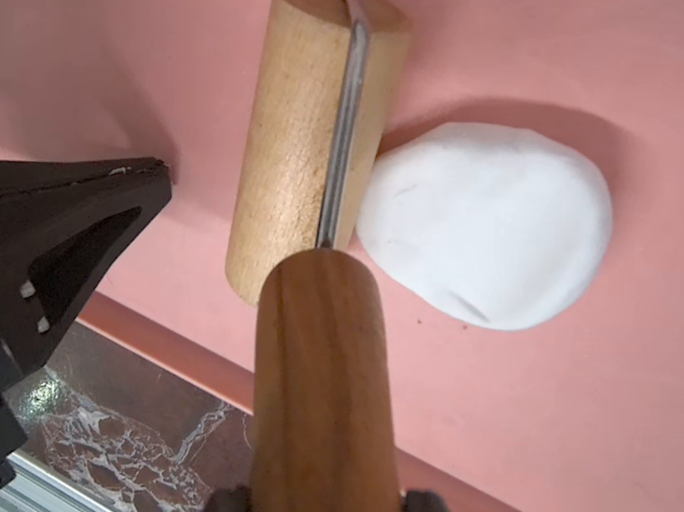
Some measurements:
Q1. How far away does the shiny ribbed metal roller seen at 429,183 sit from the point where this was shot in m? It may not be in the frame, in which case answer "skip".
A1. skip

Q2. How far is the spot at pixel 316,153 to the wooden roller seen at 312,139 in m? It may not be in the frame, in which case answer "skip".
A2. 0.004

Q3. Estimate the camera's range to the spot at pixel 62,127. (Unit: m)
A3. 0.226

